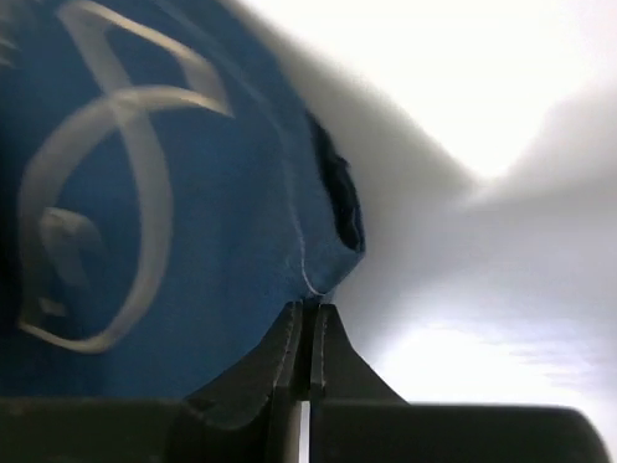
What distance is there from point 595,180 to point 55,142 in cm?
23.2

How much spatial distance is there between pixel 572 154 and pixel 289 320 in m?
0.105

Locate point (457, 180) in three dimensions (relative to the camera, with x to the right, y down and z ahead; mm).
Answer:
(54, -18, 174)

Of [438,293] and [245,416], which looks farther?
[438,293]

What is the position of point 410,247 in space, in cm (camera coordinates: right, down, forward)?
(4.0, 0.6, 19.0)

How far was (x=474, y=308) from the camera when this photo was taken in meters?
0.183

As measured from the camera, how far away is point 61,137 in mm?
238

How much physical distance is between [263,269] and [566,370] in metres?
0.123

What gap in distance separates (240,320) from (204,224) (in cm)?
4.5

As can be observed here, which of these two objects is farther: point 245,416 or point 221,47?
point 221,47

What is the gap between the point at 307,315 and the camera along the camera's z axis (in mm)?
130

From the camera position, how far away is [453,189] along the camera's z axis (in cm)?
17.6

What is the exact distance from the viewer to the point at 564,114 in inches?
5.97

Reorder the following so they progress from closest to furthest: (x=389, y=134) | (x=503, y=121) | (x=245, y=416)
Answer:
(x=245, y=416) < (x=503, y=121) < (x=389, y=134)

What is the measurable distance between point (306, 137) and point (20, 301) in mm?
190

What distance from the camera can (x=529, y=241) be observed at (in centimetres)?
16.6

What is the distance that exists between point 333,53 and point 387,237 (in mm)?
73

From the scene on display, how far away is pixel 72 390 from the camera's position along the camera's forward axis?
26.9 cm

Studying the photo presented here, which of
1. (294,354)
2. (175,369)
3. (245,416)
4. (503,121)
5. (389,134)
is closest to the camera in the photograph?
(245,416)

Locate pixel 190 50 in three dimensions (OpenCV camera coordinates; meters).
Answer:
(-0.047, -0.072, 0.200)

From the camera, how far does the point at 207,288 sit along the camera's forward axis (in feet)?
0.717

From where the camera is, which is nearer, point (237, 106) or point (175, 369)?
point (237, 106)

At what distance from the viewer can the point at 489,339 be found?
0.183m
